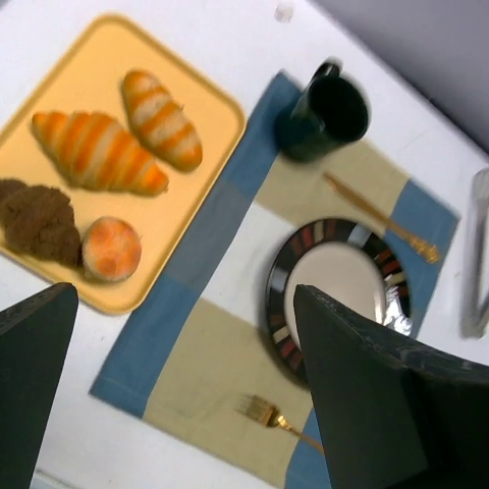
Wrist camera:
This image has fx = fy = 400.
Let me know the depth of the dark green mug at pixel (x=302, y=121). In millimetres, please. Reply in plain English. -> The depth is 477 millimeters.
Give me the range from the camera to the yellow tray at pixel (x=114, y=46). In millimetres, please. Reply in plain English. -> About 478 millimeters.
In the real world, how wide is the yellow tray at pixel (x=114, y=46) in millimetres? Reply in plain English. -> Around 224 millimeters, I'd say.
